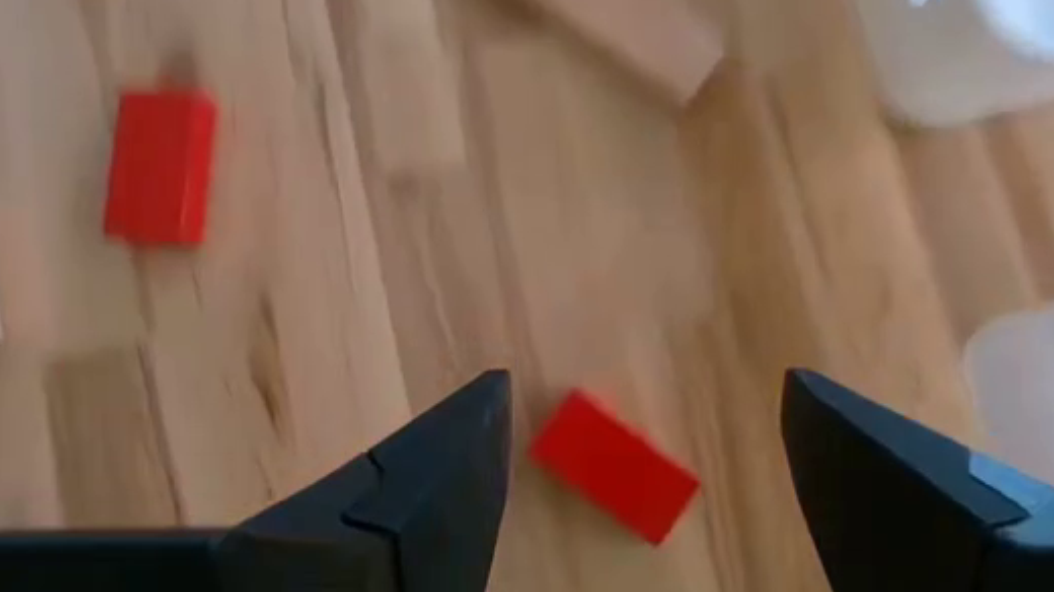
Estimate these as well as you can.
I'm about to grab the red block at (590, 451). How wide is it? Approx. 1.2 inches.
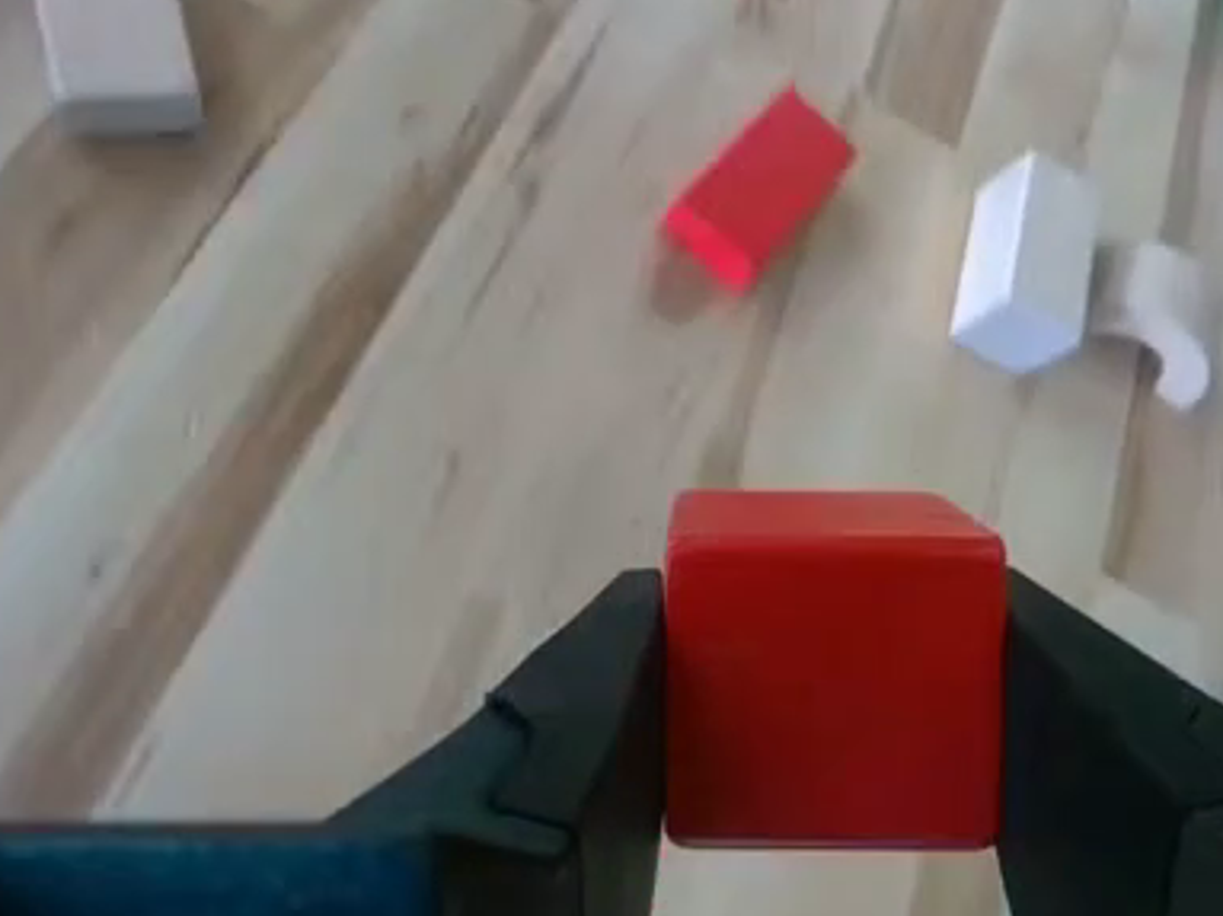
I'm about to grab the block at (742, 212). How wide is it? Approx. 1.2 inches.
